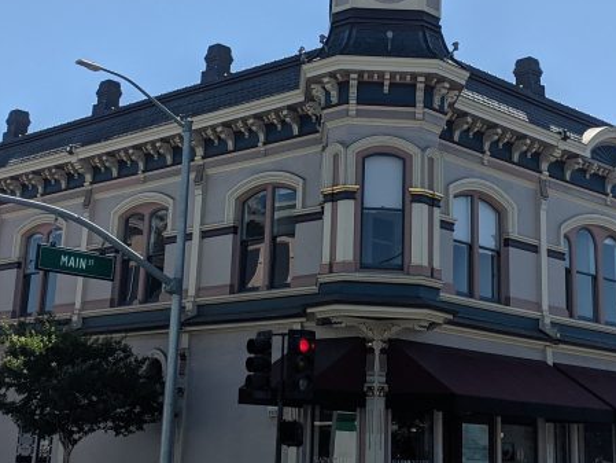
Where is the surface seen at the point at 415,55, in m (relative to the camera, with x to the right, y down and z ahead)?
(2.16, -3.54, 22.26)

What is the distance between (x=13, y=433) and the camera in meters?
29.0

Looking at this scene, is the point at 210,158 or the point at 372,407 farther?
the point at 210,158

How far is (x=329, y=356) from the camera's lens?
21549mm

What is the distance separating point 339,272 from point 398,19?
582cm

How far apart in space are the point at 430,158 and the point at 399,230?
157 cm

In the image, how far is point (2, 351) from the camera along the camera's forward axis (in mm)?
29604

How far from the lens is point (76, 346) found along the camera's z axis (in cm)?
2356

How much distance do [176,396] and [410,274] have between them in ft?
20.1

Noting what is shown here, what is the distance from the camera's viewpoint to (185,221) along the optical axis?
23.1 m

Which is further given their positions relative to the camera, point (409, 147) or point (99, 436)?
point (99, 436)

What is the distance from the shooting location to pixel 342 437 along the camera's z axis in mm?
21761

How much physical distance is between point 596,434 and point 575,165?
247 inches

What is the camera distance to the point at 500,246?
24587 millimetres

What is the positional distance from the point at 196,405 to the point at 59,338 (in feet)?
10.9

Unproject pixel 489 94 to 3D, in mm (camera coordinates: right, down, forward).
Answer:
(4077, -3094, 24945)

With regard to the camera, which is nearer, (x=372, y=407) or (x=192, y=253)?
(x=372, y=407)

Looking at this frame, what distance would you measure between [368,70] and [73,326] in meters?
10.6

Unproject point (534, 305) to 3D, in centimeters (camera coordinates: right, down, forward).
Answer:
(503, 163, 2507)

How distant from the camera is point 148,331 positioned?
1014 inches

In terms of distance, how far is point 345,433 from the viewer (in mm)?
21740
